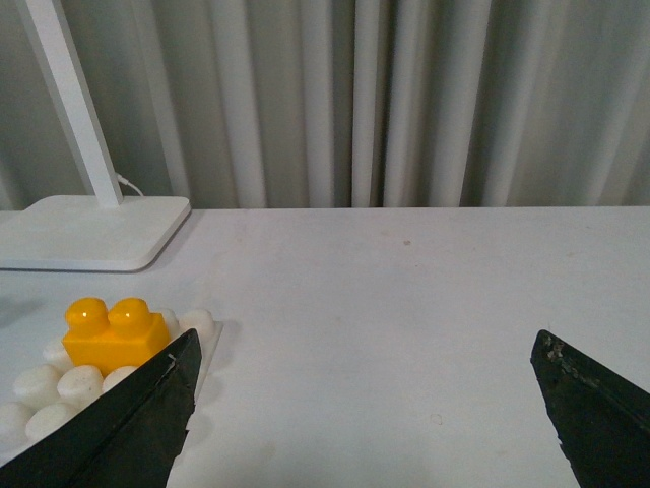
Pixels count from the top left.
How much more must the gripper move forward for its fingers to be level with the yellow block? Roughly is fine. 12 cm
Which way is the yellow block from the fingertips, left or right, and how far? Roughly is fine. 14 cm left
